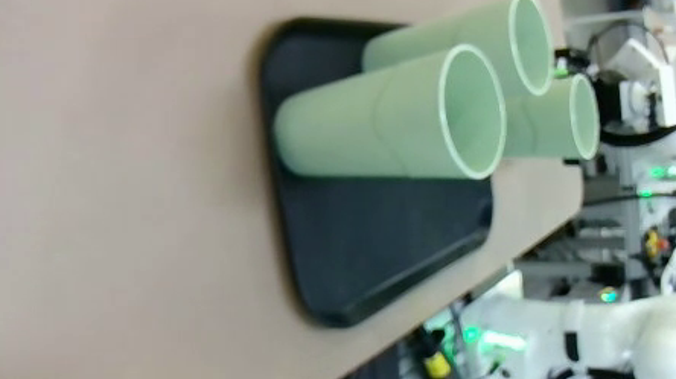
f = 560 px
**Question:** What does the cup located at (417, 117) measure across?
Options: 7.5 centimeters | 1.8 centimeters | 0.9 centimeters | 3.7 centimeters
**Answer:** 7.5 centimeters

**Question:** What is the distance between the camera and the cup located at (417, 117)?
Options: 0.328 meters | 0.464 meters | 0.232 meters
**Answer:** 0.328 meters

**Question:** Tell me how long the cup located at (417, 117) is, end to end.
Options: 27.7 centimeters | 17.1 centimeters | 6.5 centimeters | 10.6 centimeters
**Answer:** 17.1 centimeters

